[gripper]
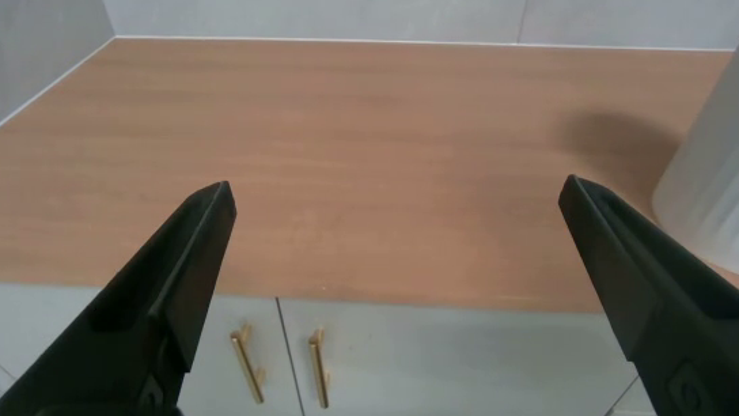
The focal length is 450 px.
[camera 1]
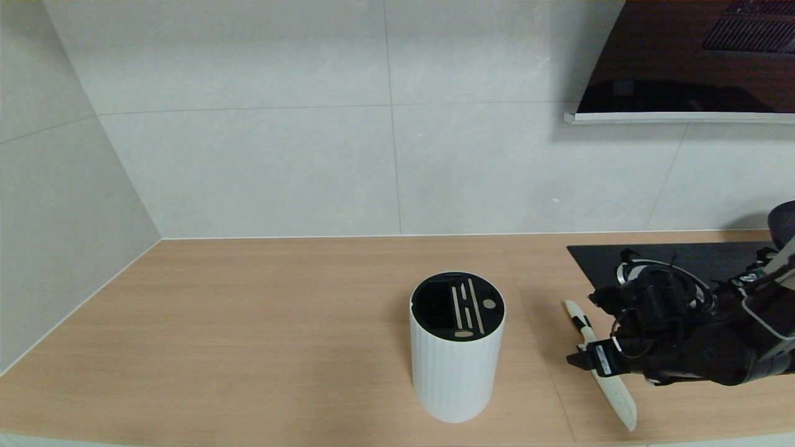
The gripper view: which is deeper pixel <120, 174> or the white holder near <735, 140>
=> Pixel <120, 174>.
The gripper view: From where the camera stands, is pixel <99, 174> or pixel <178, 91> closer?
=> Pixel <99, 174>.
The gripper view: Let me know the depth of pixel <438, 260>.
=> About 16.4 in.
